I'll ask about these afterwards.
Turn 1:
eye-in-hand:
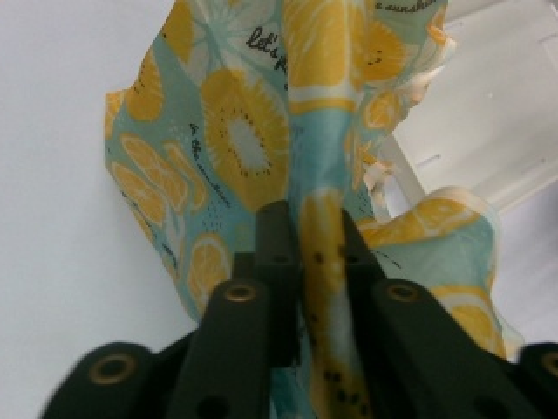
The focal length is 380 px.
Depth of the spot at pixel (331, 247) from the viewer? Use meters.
0.084 metres.
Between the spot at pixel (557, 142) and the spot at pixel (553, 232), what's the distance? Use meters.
0.102 metres.
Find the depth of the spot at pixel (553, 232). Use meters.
0.394 metres.
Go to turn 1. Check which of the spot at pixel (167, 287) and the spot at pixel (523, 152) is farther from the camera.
The spot at pixel (523, 152).
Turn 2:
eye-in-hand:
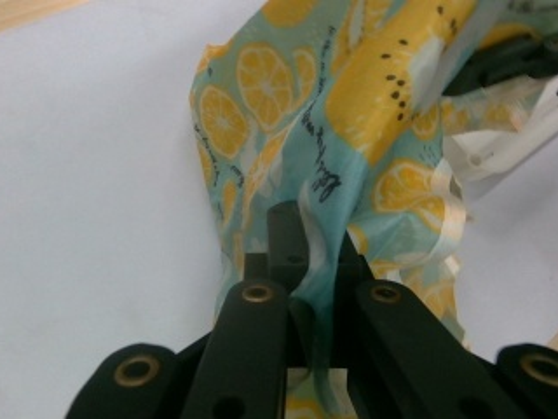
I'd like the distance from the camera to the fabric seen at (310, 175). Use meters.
0.091 metres.
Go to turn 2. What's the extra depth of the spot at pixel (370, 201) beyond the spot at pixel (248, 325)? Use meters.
0.044 metres.
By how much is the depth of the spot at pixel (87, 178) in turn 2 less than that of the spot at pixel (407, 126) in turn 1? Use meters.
0.069 metres.
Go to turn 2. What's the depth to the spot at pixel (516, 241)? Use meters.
0.367 metres.
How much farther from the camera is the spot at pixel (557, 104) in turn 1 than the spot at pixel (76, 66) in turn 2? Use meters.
0.096 metres.
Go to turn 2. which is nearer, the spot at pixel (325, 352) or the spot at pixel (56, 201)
The spot at pixel (325, 352).
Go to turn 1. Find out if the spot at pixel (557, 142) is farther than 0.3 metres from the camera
Yes.
